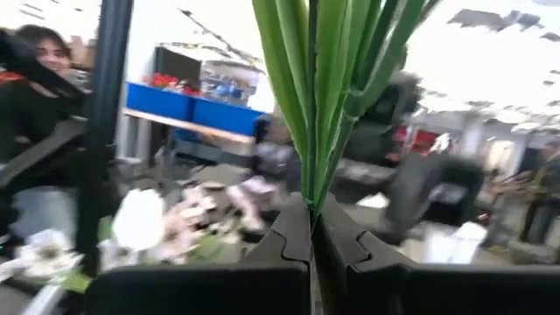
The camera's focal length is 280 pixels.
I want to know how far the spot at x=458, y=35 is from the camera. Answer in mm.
3216

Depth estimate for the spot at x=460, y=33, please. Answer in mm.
3198

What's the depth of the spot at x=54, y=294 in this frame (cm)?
41.6

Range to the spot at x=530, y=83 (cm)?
346.1

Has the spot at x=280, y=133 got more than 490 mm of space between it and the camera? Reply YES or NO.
NO

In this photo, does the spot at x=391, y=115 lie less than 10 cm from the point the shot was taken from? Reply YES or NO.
NO

